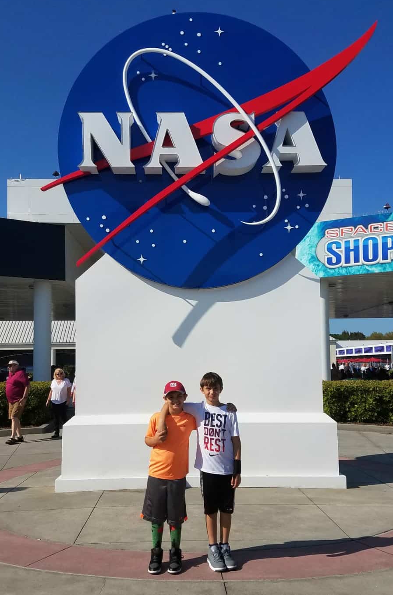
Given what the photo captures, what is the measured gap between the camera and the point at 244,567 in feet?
14.7

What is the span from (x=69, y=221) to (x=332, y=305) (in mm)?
14186

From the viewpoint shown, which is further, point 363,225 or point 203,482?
point 363,225

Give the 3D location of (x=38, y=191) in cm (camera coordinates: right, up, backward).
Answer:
(-533, 356, -1811)

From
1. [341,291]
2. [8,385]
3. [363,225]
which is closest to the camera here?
[8,385]

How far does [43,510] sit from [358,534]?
11.5 feet

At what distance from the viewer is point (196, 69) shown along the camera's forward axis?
7.37 m

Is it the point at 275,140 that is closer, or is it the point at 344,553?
the point at 344,553

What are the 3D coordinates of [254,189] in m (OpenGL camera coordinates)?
(0.83, 1.54, -7.63)

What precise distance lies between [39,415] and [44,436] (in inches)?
41.5

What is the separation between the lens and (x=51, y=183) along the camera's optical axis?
292 inches

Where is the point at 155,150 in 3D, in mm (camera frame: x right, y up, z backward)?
(-554, 2004, -7312)

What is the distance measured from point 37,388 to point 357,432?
25.7 ft

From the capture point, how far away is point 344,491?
22.9ft

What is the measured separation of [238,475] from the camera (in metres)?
4.44

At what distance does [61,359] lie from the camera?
4161cm

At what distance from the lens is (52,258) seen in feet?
55.5

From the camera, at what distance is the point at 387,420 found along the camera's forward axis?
527 inches

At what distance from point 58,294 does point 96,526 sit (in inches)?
616

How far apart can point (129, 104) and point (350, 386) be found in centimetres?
931

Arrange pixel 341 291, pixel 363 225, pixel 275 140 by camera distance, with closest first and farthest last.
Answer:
pixel 275 140, pixel 363 225, pixel 341 291

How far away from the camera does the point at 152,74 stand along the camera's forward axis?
758 centimetres

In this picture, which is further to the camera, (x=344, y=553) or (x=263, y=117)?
(x=263, y=117)
